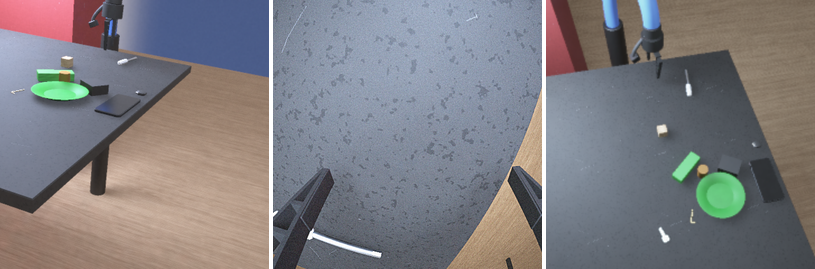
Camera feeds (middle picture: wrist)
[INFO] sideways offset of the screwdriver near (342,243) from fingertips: Left by 8.3 centimetres
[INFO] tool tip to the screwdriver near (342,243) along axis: 1.1 centimetres
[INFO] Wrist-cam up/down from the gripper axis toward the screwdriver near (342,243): Down
